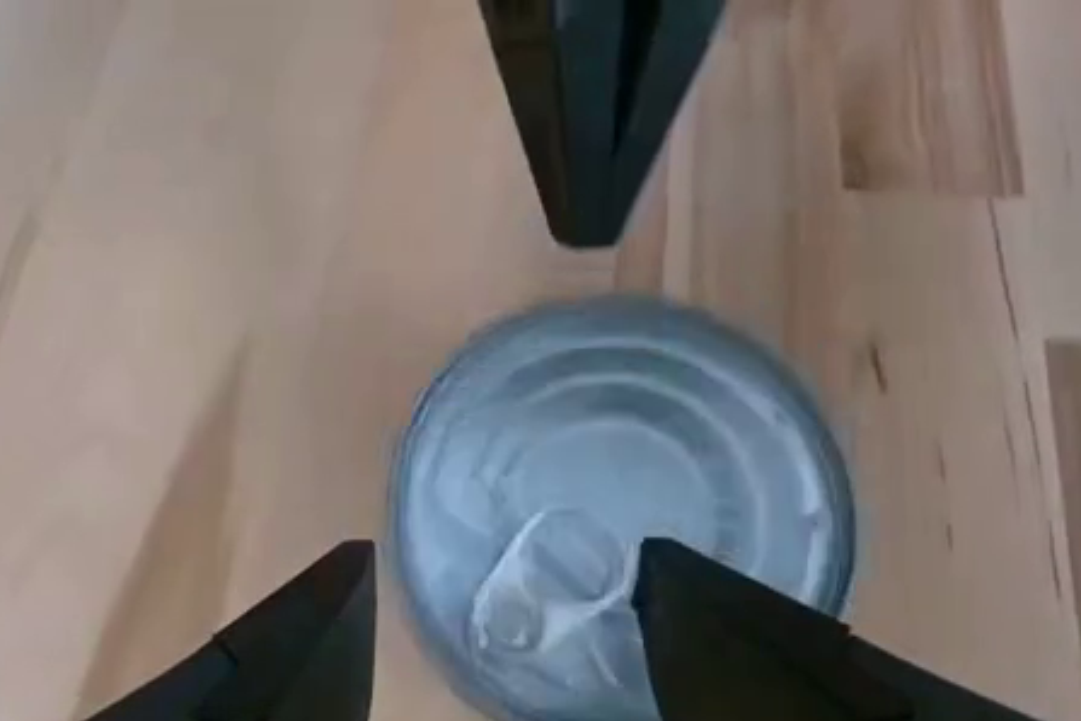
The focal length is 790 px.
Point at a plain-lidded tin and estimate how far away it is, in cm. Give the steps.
Position in the image: (615, 427)
Edges: (426, 642), (790, 378)
Size in pixels = sqrt((790 - 426)^2 + (642 - 378)^2) = 450 px
True size ≈ 8.3 cm
Distance from the camera = focal length * true size / size in pixels = 790 * 8.3 / 450 = 14.6 cm
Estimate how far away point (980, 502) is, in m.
0.17
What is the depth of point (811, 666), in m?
0.07
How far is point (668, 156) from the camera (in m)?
0.21
